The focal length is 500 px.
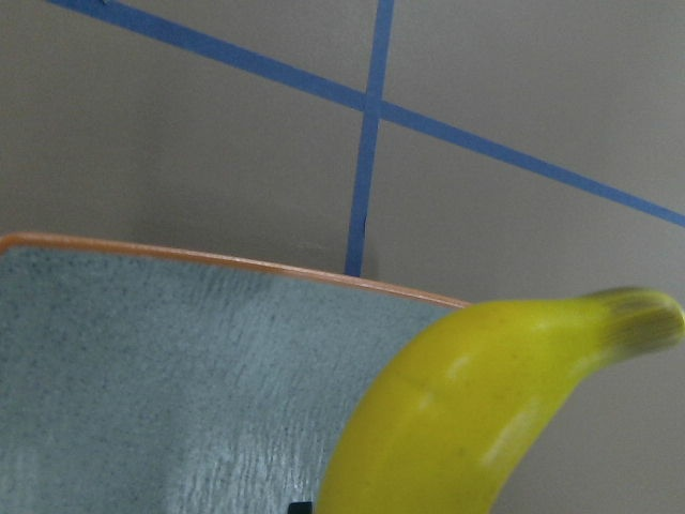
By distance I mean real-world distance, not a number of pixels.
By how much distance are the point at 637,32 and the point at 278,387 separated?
1.293 feet

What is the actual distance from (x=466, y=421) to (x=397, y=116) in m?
0.177

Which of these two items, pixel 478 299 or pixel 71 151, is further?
pixel 478 299

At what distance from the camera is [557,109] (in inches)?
13.51

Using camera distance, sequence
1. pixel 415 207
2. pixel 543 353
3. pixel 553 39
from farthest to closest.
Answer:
pixel 553 39
pixel 415 207
pixel 543 353

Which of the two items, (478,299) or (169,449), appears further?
(478,299)

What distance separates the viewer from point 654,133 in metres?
0.405

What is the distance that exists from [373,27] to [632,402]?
13.54 inches

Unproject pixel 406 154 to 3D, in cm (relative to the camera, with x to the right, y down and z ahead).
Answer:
(3.6, -5.9, 27.9)

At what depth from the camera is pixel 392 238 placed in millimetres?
275

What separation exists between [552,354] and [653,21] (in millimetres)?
374

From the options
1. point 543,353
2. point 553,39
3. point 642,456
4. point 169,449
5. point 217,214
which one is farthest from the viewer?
point 642,456

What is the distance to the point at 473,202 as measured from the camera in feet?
1.001

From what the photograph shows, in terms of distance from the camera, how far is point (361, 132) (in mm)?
264

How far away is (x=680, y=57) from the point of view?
16.69 inches

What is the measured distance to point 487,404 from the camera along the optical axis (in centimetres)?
16.1

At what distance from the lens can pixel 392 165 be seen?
0.900ft

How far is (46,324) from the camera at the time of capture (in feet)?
0.526

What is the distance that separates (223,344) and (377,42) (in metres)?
0.181

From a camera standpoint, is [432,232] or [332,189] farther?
[432,232]

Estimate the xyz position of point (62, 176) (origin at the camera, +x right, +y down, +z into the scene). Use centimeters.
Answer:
(-11.0, -3.3, 19.5)

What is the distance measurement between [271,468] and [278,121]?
0.159m

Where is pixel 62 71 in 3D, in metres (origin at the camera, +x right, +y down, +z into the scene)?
(-0.110, -0.074, 0.195)
